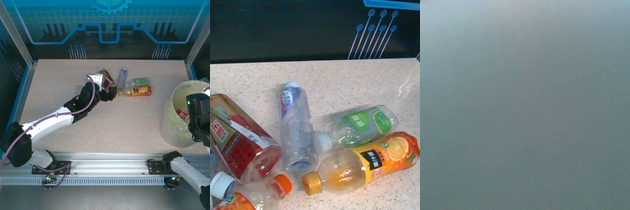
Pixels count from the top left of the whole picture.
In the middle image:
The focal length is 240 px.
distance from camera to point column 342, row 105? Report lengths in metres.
0.506 m
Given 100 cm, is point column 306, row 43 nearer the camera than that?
Yes
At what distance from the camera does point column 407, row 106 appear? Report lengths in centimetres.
55.7 cm
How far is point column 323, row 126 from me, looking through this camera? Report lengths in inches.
17.7 in
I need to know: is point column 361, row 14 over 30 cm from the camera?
Yes
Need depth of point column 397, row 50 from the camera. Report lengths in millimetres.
713 mm
